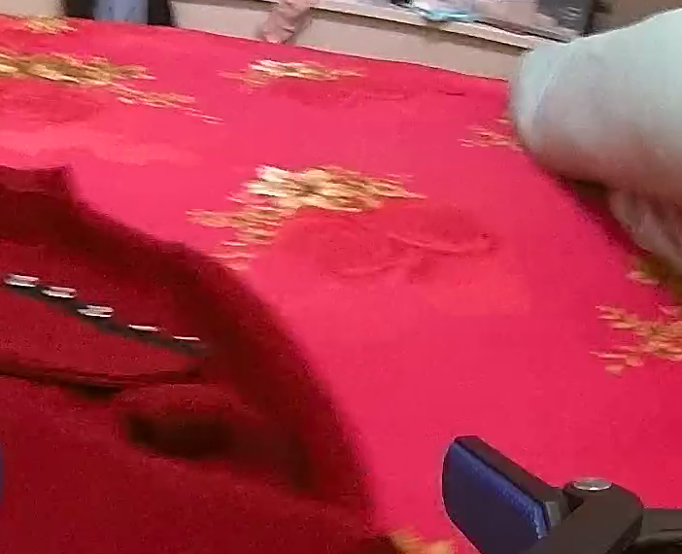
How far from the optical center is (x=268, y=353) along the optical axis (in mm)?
441

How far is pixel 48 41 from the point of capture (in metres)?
1.294

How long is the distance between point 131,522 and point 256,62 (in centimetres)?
118.8

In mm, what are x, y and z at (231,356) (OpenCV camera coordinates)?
(-70, 51, 465)

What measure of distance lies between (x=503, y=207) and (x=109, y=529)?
746 mm

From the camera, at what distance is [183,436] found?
1.290 feet

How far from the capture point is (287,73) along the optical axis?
4.430 ft

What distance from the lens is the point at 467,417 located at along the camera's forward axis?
53.8 cm

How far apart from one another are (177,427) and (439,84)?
1.230 m

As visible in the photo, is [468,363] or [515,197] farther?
[515,197]

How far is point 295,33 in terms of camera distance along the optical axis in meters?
2.031

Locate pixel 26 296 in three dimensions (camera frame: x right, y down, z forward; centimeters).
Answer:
(-23.0, 1.5, 50.1)

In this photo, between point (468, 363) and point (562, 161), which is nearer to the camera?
point (468, 363)

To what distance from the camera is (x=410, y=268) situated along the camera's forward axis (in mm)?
737

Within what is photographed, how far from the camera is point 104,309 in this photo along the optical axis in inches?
19.94

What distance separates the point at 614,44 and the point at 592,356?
560 mm

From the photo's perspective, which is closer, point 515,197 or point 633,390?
point 633,390

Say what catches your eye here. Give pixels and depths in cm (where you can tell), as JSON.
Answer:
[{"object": "sweater", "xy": [0, 397]}, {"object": "red floral blanket", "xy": [427, 241], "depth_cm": 80.4}]
